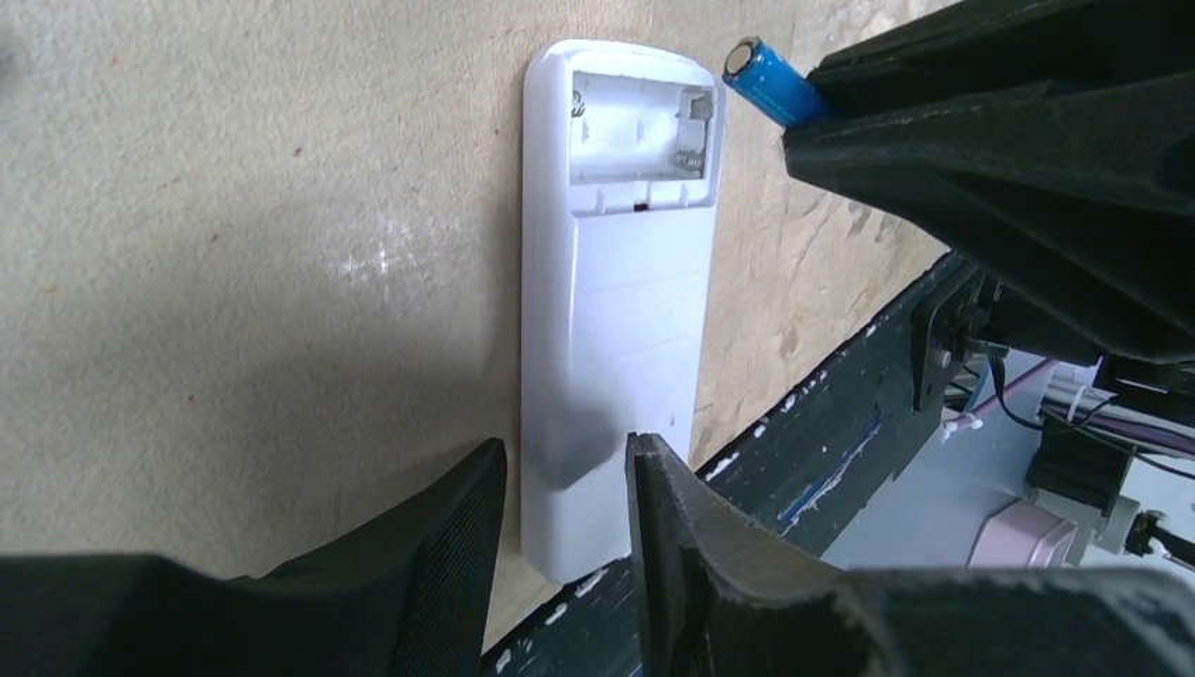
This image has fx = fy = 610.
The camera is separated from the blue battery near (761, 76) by 0.12 m.
